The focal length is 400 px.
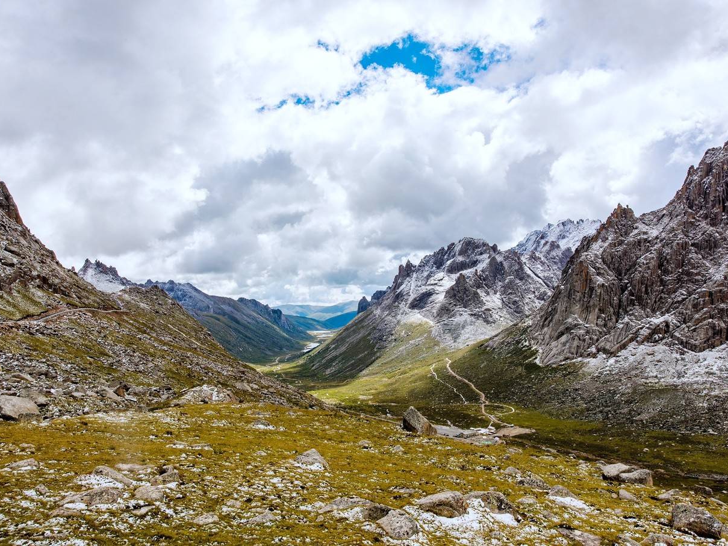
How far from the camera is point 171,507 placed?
71.4 ft

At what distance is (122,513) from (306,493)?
39.8 feet

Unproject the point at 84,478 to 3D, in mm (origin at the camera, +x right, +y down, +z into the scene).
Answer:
(-17019, 12508, 23971)

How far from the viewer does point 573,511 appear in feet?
107

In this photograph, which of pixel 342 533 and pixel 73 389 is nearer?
pixel 342 533

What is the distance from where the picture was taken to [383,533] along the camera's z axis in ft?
73.1

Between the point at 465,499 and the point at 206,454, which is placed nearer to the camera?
the point at 465,499

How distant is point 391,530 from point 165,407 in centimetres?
4880

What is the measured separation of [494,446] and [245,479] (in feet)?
157

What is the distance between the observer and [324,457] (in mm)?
42484

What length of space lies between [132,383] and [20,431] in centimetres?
4603

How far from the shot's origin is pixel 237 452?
38225 millimetres

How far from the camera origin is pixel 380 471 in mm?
39017

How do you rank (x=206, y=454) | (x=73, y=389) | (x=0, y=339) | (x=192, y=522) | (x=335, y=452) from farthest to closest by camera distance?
1. (x=0, y=339)
2. (x=73, y=389)
3. (x=335, y=452)
4. (x=206, y=454)
5. (x=192, y=522)

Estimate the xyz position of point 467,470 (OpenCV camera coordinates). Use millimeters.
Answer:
(11815, 22597, 45256)

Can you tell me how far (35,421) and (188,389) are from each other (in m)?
33.6

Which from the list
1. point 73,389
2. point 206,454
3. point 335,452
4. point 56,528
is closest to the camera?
point 56,528

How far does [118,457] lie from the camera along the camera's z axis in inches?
1211

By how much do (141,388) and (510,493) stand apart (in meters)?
62.0

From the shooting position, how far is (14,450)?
28.7m

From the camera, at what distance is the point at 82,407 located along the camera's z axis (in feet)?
160

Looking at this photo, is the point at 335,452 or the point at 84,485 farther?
the point at 335,452

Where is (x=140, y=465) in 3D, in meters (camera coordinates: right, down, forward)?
(-16.38, 14.08, 28.86)
